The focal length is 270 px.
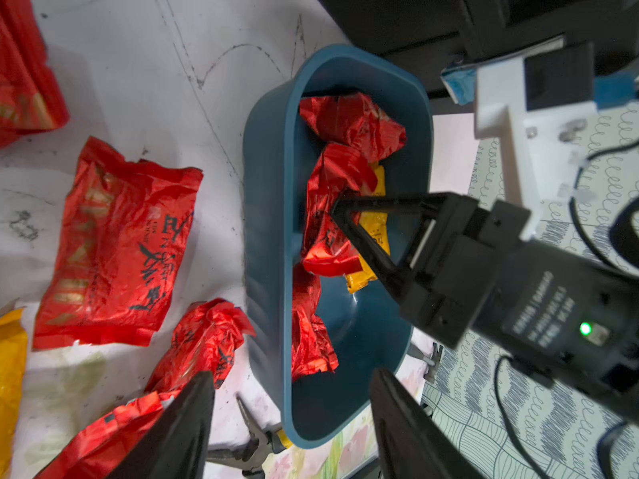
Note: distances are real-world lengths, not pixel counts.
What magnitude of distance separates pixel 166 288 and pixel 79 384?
0.072 m

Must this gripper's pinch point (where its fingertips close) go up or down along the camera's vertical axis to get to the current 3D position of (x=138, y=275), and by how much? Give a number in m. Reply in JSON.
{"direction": "up", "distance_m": 0.032}

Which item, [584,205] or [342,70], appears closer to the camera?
[342,70]

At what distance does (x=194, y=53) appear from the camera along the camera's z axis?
5.89 inches

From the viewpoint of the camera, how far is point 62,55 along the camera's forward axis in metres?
0.109

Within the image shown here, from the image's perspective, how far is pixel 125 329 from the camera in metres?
0.128

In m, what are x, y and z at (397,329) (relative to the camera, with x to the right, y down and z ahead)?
(0.077, 0.085, 0.284)

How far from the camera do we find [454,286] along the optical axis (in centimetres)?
13.0

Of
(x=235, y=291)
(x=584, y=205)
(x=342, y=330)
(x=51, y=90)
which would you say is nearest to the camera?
(x=51, y=90)

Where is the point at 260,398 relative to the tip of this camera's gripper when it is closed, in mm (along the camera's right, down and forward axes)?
(-43, 83, 141)

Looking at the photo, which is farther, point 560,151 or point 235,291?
point 235,291

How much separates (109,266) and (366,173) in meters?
0.164

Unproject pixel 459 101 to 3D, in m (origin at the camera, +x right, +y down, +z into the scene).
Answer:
(0.121, -0.114, 0.247)

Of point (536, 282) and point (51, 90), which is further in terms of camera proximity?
point (536, 282)

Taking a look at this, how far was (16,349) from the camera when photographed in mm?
97

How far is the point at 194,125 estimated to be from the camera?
157mm

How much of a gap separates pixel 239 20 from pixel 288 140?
3.97 inches

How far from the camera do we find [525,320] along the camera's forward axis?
134mm

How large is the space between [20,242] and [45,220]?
1.3 cm

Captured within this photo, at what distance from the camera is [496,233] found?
0.125m

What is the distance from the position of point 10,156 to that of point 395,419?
0.176 meters

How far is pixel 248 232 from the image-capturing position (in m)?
0.187

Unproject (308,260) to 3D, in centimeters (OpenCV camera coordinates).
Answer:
(-0.9, 1.4, 19.5)

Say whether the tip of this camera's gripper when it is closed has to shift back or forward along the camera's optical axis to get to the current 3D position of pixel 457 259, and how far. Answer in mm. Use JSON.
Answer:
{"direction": "forward", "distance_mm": 35}

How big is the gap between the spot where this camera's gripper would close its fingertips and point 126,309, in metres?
0.089

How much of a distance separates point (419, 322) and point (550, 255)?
0.068 metres

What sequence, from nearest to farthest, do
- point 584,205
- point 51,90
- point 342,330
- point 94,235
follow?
point 51,90, point 94,235, point 342,330, point 584,205
